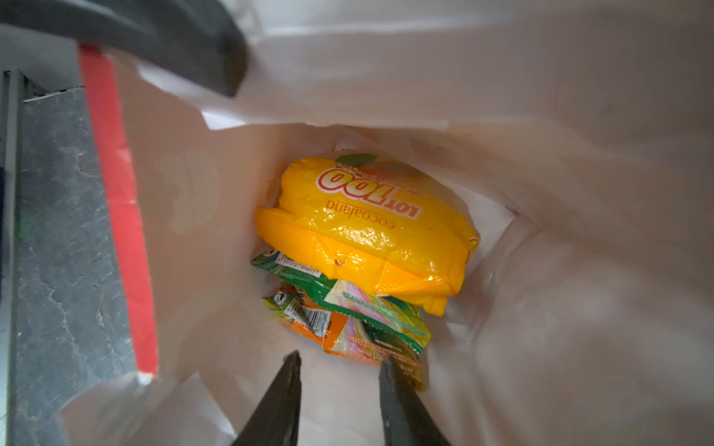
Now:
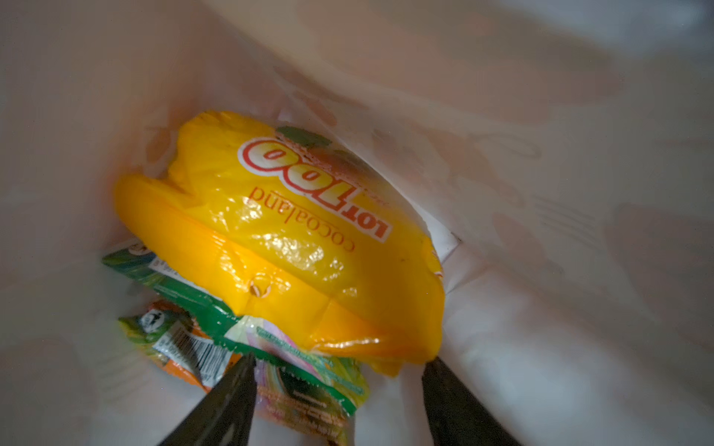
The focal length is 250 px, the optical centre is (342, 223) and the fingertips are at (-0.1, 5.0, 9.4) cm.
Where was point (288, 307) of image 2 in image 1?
[359, 269]
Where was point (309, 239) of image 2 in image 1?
[364, 225]
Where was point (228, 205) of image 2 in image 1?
[315, 214]
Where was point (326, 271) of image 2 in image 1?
[378, 243]
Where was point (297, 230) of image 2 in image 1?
[357, 221]
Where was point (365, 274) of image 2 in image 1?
[404, 241]
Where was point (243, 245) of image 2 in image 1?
[327, 236]
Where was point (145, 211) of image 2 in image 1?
[272, 226]
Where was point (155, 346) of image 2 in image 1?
[285, 312]
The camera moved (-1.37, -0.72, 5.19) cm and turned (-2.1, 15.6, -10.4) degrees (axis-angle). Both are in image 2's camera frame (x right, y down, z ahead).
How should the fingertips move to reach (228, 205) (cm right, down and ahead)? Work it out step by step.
Match in image 1: (315, 214)
Lens distortion: small
Without the rotation = (315, 214) rotated by (2.1, -15.6, 10.4) degrees = (246, 192)
Parallax in x = 246 − 228 = 18 px
Pixels from centre = 246 − 342 = -96 px
Depth = (focal length × move right − pixels from centre × move ahead) ÷ parallax = (250 × (-1.37) − (-96) × 5.19) ÷ 18 = (-342.5 − (-498.24)) ÷ 18 = 155.74 ÷ 18 = 8.7 cm
Right of the camera = (x − centre x) × depth ÷ focal length = (228 − 342) × 8.7 ÷ 250 = -4.0 cm
Down from the camera = (y − centre y) × depth ÷ focal length = (205 − 223) × 8.7 ÷ 250 = -0.6 cm
From the fingertips = (right, down, depth) − fingertips = (-4.0, -0.6, 8.7) − (-0.1, 5.0, 9.4) = (-3.9, -5.6, -0.7) cm
If I closed now, would that point be between the fingertips? no
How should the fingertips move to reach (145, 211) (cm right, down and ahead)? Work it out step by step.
Match in image 1: (272, 226)
Lens distortion: small
Without the rotation = (272, 226) rotated by (2.1, -15.6, 10.4) degrees = (192, 196)
Parallax in x = 192 − 145 = 47 px
Pixels from centre = 192 − 342 = -150 px
Depth = (focal length × move right − pixels from centre × move ahead) ÷ parallax = (250 × (-1.37) − (-150) × 5.19) ÷ 47 = (-342.5 − (-778.5)) ÷ 47 = 436 ÷ 47 = 9.3 cm
Right of the camera = (x − centre x) × depth ÷ focal length = (145 − 342) × 9.3 ÷ 250 = -7.3 cm
Down from the camera = (y − centre y) × depth ÷ focal length = (211 − 223) × 9.3 ÷ 250 = -0.4 cm
From the fingertips = (right, down, depth) − fingertips = (-7.3, -0.4, 9.3) − (-0.1, 5.0, 9.4) = (-7.2, -5.4, -0.1) cm
If I closed now, would that point be between the fingertips? no
